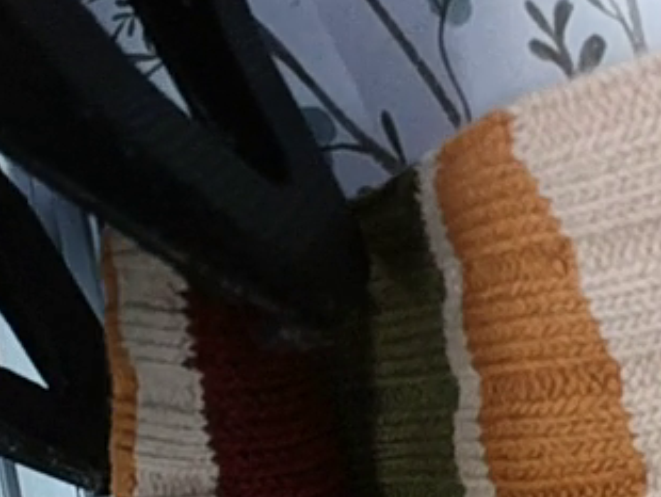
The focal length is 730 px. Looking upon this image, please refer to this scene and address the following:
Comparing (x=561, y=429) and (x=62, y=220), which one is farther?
(x=62, y=220)

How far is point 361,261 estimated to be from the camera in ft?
0.279

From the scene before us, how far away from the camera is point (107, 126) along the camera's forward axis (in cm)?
6.0

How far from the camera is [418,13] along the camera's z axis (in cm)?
10.5

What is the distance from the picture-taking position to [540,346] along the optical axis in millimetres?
73

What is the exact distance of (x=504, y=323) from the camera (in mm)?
76

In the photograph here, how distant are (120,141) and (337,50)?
59 millimetres

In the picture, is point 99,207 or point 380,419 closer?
point 99,207

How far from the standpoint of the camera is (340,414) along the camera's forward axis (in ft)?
0.316

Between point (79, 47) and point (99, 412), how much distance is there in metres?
0.063

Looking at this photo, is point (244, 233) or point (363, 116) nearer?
point (244, 233)

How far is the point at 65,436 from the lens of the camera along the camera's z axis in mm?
97

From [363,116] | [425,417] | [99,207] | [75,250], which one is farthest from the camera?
[75,250]

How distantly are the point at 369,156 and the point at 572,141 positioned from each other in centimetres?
4.2

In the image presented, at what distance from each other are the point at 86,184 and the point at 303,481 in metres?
0.046

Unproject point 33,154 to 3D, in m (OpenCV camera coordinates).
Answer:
(-0.026, -0.009, 0.061)

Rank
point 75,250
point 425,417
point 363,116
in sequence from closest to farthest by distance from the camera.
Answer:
point 425,417 → point 363,116 → point 75,250

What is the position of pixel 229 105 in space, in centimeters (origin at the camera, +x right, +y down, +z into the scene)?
(-1.2, -1.7, 8.3)

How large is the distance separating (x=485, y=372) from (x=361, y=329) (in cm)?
2.2

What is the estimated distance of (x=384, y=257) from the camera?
92 mm

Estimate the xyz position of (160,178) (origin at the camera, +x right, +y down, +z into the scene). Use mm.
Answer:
(-15, -6, 64)

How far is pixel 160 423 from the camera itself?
3.33 inches

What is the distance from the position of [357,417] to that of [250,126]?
40mm
